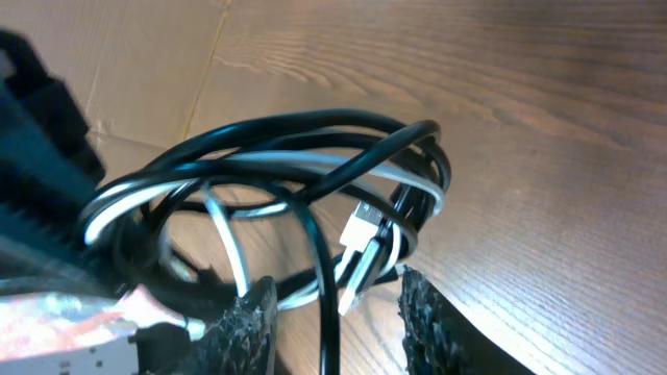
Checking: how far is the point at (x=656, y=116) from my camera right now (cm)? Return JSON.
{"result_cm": 22.9}
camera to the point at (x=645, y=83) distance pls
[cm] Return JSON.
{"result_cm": 23.6}
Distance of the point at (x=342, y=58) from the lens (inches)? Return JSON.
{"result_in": 18.9}
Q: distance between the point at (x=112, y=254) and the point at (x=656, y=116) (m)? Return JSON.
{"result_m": 0.320}
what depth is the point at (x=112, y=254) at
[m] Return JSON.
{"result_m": 0.094}
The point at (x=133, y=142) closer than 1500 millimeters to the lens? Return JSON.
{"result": true}
